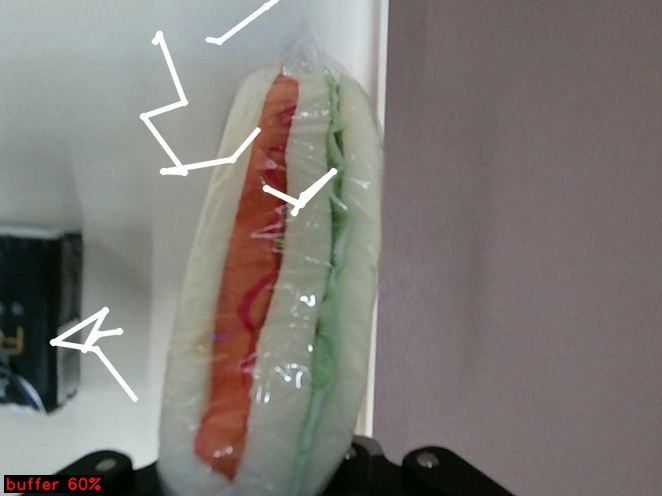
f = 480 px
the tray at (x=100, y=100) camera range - 198 millimeters
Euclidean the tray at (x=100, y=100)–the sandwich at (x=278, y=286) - 146 millimeters
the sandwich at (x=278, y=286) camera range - 104 millimeters
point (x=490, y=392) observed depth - 230 millimeters
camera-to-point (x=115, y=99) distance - 198 millimeters
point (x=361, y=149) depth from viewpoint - 123 millimeters
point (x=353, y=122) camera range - 126 millimeters
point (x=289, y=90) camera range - 126 millimeters
